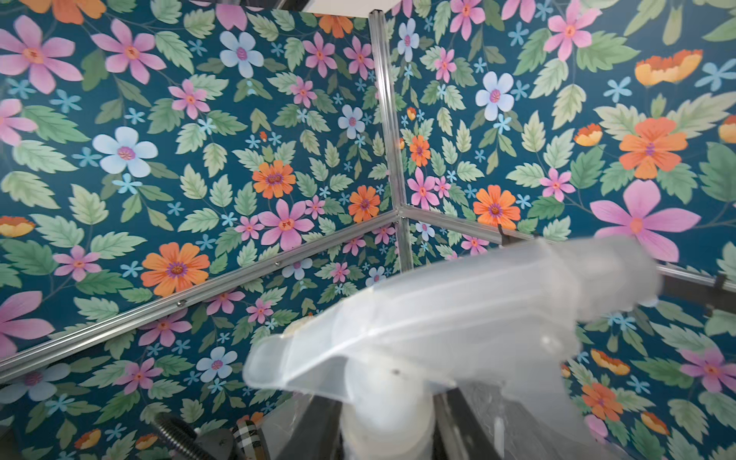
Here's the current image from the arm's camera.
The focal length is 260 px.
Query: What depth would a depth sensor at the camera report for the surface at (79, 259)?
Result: About 480 millimetres.
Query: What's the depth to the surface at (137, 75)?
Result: About 482 millimetres.
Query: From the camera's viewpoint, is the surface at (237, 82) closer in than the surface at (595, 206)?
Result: No.
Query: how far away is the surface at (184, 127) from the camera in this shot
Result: About 535 millimetres.
